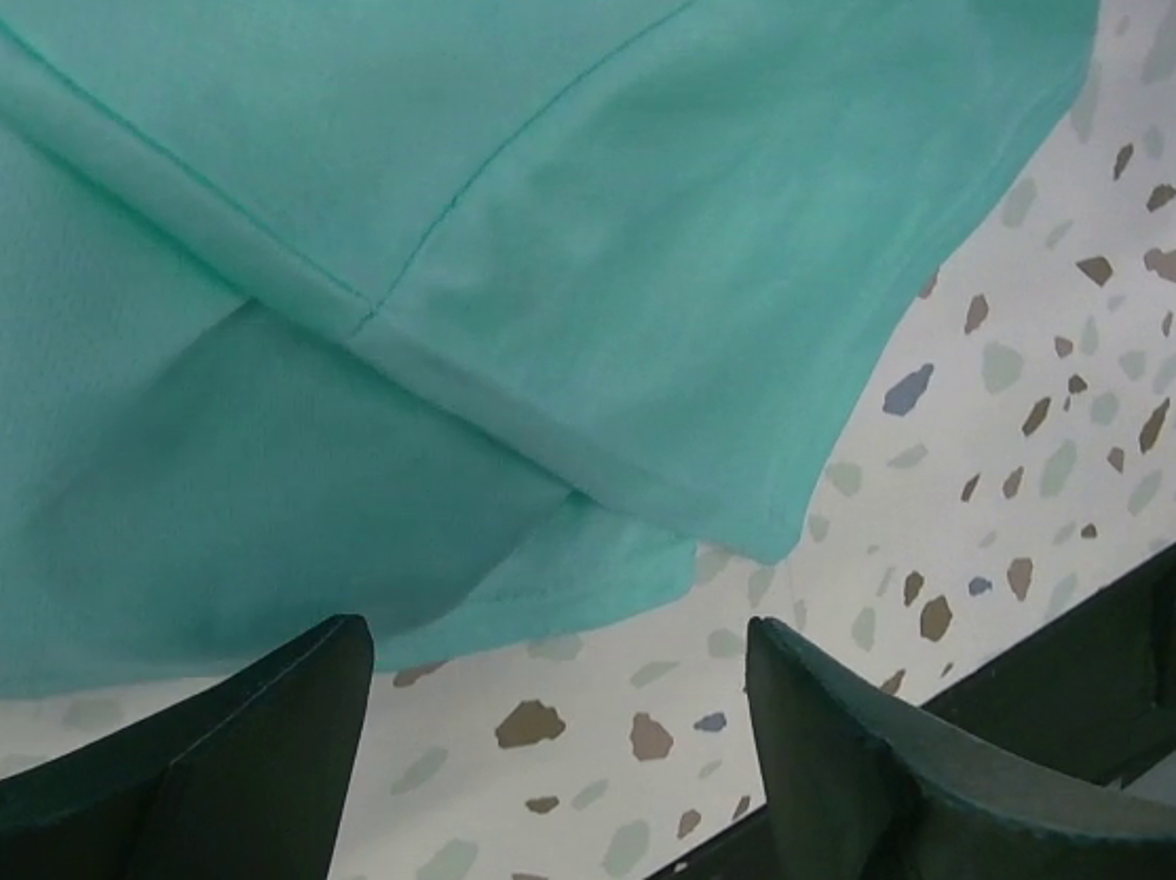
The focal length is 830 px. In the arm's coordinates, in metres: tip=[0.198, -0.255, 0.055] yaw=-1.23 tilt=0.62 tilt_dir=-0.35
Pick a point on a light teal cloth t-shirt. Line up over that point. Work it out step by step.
Light teal cloth t-shirt: pixel (414, 307)
Where the gripper would land: (497, 561)
Gap right in the picture ≈ -0.019 m
Gap up in the picture ≈ 0.058 m
Picture right, in the arm's axes = (cos(yaw), sin(yaw)) = (cos(-1.23), sin(-1.23)) = (0.334, -0.942)
Picture up, in the arm's axes = (-sin(yaw), cos(yaw)) = (0.942, 0.334)
Move = gap right × picture right + gap up × picture up = -0.019 × (0.334, -0.942) + 0.058 × (0.942, 0.334) = (0.048, 0.037) m
Target = tip + move = (0.198, -0.255) + (0.048, 0.037) = (0.246, -0.218) m
Distance to move = √(0.048² + 0.037²) = 0.061 m
Lined up before moving (within 0.02 m)? 0.061 ≥ 0.02, so no
